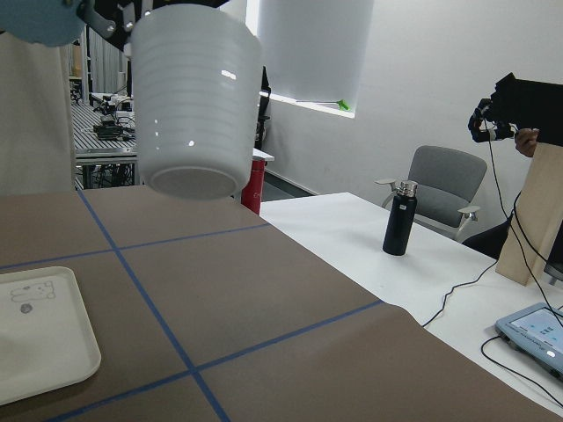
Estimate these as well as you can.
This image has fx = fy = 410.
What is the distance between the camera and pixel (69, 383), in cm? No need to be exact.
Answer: 52cm
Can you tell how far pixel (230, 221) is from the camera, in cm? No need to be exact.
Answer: 109cm
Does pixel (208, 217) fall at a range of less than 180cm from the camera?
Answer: yes
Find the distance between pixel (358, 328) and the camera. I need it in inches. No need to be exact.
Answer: 28in
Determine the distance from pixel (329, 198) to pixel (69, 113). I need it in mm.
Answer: 1099mm
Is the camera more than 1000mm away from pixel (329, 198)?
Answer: yes
